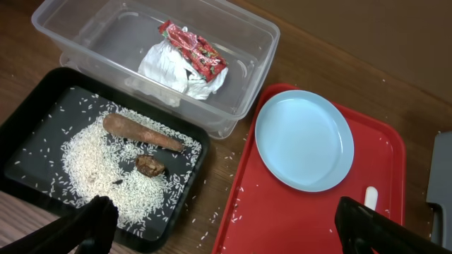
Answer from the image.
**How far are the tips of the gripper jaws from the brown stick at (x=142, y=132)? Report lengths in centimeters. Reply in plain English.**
Straight-line range from the fingertips to the brown stick at (x=142, y=132): 28.8 cm.

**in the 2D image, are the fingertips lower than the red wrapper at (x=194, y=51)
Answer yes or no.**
Yes.

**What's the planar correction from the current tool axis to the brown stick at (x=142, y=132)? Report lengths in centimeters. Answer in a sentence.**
To line the gripper up with the brown stick at (x=142, y=132) in its own frame, it should move 12.9 cm left and 9.0 cm down.

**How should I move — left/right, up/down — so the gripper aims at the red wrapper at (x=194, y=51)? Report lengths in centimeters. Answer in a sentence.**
Lining up the fingers on the red wrapper at (x=194, y=51) means moving them 5.7 cm left and 1.5 cm up.

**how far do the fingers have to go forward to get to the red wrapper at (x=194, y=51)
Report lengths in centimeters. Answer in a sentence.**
Depth-wise, along the approach, the red wrapper at (x=194, y=51) lies in front of the fingers by 35.5 cm.

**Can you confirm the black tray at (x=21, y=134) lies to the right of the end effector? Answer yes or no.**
No.

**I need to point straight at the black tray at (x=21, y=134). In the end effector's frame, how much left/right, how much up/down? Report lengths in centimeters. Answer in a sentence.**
To center the black tray at (x=21, y=134) on the tool axis, the gripper moves 30.4 cm left and 8.5 cm down.

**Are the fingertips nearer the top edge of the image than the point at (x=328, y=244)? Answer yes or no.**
Yes.

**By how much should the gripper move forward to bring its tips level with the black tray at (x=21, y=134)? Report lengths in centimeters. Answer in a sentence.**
Along the tool axis, the black tray at (x=21, y=134) sits beyond the tool tip by 22.6 cm.

